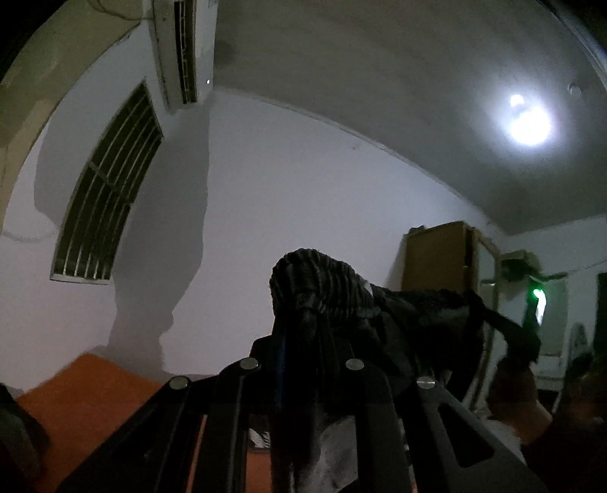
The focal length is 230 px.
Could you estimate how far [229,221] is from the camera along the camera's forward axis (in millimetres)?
1266

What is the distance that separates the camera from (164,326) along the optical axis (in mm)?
1048

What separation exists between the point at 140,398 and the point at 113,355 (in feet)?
0.989

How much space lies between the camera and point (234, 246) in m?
1.258

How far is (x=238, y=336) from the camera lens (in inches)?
46.75

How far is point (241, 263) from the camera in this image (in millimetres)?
1258

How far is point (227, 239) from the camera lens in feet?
4.101

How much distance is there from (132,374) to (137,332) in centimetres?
24.2

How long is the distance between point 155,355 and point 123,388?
32.9cm

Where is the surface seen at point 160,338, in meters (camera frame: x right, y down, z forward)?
(-0.759, 0.453, 1.027)

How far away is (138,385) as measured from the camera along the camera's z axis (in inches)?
29.44

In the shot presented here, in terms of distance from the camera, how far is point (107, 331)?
2.620ft

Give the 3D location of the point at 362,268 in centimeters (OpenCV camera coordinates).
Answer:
(39.1, 9.5, 148.1)

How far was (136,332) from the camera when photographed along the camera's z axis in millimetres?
973

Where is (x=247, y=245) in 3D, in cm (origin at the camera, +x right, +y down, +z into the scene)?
(-30.5, -4.5, 128.1)

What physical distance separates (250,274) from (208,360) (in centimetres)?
54.0
